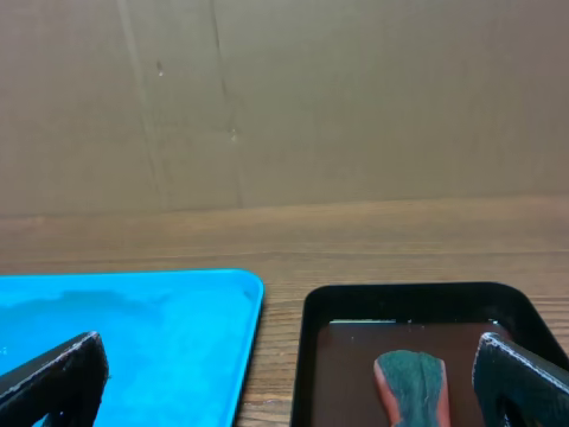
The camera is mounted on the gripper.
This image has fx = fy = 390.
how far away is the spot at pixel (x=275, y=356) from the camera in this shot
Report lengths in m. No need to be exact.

0.34 m

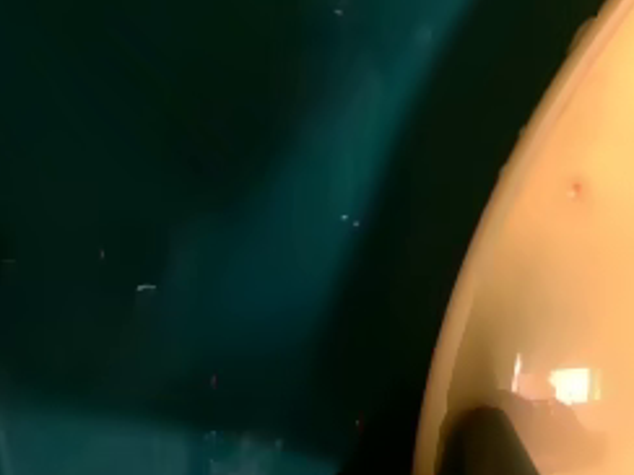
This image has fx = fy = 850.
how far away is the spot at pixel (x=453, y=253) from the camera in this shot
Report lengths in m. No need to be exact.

0.09 m

